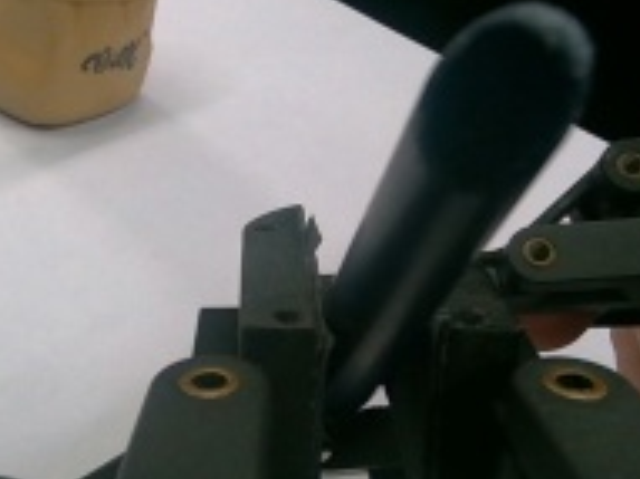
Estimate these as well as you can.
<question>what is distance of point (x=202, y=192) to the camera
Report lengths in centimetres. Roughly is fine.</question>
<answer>32 cm</answer>
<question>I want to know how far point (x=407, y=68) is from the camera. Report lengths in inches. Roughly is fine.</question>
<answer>19 in</answer>
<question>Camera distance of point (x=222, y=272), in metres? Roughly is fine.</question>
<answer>0.28 m</answer>
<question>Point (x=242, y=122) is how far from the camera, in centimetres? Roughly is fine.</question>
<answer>37 cm</answer>
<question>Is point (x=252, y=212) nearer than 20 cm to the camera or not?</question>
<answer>no</answer>
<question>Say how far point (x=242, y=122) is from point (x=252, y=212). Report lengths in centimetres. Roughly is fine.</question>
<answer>7 cm</answer>
